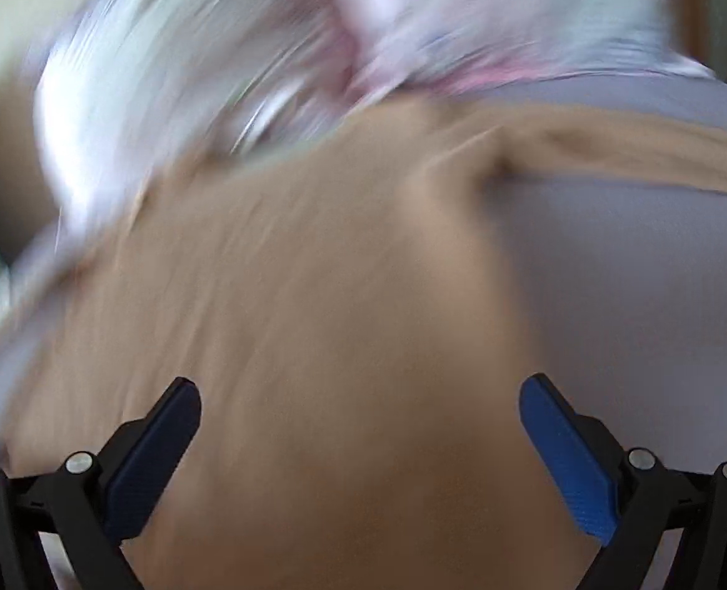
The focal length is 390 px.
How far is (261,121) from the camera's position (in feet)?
1.48

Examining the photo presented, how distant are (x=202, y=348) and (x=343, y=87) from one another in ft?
1.24

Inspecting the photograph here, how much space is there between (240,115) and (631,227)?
45.2 cm

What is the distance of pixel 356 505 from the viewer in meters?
0.15

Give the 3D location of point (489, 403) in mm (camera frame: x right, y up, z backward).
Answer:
(56, -49, -161)

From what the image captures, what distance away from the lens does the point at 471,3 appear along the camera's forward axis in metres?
0.34

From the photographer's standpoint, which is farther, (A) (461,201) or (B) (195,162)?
(B) (195,162)

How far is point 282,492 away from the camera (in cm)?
15.9

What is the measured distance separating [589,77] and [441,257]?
0.41 meters

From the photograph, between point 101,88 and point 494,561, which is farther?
point 101,88

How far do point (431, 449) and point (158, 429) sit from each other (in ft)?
0.37

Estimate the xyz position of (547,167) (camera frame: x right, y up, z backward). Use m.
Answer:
(0.157, 0.107, -0.287)

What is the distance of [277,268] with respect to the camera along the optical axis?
0.935ft

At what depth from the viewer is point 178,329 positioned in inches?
10.59

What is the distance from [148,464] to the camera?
0.248 ft

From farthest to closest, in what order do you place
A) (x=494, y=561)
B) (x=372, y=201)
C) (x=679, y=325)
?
1. (x=372, y=201)
2. (x=679, y=325)
3. (x=494, y=561)

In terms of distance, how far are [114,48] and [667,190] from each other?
0.68 meters

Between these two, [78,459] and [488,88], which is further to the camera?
[488,88]

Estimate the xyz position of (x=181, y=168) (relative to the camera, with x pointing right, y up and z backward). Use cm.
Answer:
(-25.7, 17.6, -47.8)

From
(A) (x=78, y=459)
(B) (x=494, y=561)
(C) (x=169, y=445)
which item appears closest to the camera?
(A) (x=78, y=459)

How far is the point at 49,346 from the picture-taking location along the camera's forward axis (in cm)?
32.3

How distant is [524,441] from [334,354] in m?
0.11

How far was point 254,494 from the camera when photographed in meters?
0.16
